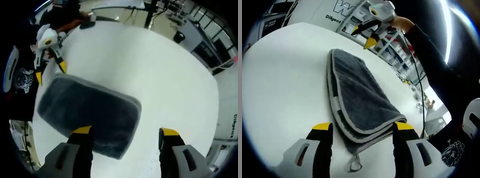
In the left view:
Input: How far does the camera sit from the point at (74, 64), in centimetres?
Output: 24
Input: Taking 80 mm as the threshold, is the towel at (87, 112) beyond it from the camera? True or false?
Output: True.
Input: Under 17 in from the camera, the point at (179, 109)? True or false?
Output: True.
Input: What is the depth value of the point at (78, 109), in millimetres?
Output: 185
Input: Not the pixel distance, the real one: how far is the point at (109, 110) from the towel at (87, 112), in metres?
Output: 0.06
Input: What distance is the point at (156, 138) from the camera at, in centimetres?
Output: 21
